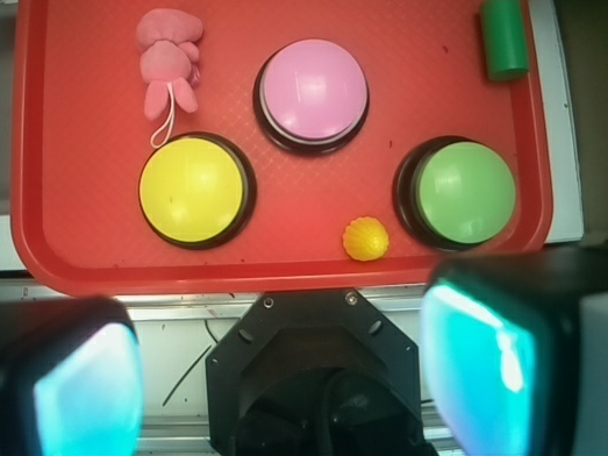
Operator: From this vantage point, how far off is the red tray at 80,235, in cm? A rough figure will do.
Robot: 28
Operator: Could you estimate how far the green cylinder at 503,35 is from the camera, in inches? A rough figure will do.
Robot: 11
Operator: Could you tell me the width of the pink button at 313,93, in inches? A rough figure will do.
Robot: 3
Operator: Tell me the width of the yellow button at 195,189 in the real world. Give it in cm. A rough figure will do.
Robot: 7
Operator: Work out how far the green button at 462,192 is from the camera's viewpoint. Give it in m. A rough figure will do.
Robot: 0.26
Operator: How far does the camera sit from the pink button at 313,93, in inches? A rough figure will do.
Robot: 10
